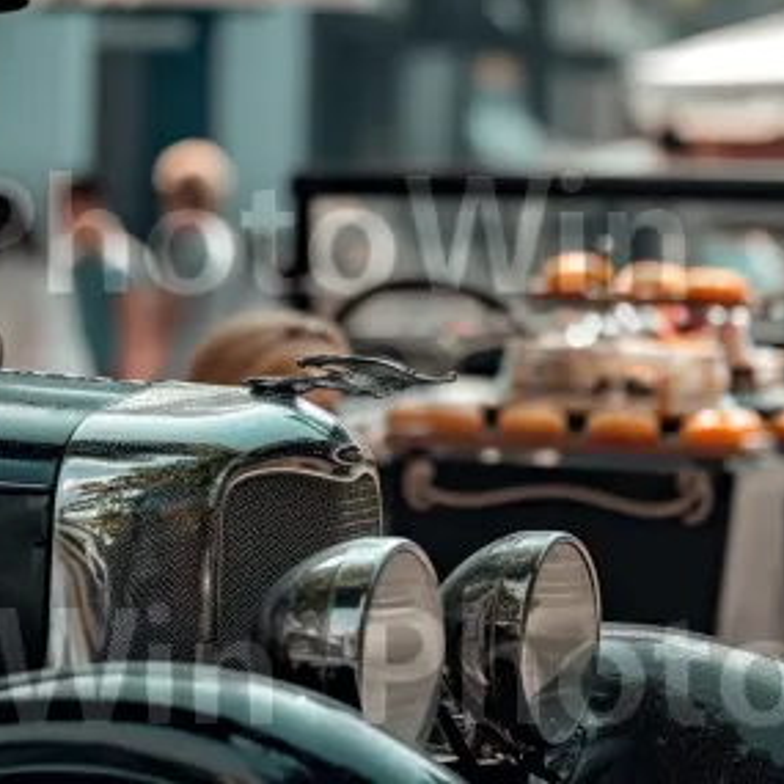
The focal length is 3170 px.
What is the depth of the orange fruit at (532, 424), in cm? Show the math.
Opposite edges: (496, 424), (567, 424)
True size ~ 17.3 cm
Apparent size = 567 - 496 = 71 px
Depth = focal length * true size / apparent size = 3170 * 17.3 / 71 = 772.4 cm
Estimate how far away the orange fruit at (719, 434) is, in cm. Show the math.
Opposite edges: (678, 440), (771, 434)
True size ~ 22.4 cm
Apparent size = sqrt((771 - 678)**2 + (440 - 434)**2) = 93 px
Depth = focal length * true size / apparent size = 3170 * 22.4 / 93 = 763.5 cm
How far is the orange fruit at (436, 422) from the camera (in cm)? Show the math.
Opposite edges: (386, 422), (486, 423)
True size ~ 24.6 cm
Apparent size = sqrt((486 - 386)**2 + (423 - 422)**2) = 100 px
Depth = focal length * true size / apparent size = 3170 * 24.6 / 100 = 779.8 cm
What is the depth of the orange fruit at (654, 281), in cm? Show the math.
Opposite edges: (614, 277), (686, 284)
True size ~ 19.5 cm
Apparent size = sqrt((686 - 614)**2 + (284 - 277)**2) = 72 px
Depth = focal length * true size / apparent size = 3170 * 19.5 / 72 = 858.5 cm
